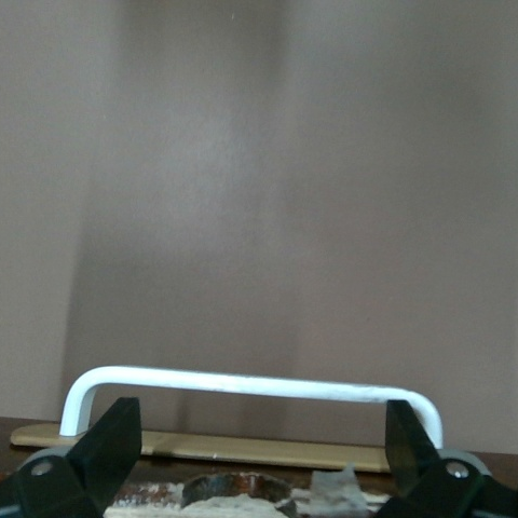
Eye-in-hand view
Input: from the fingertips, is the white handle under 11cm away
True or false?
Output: true
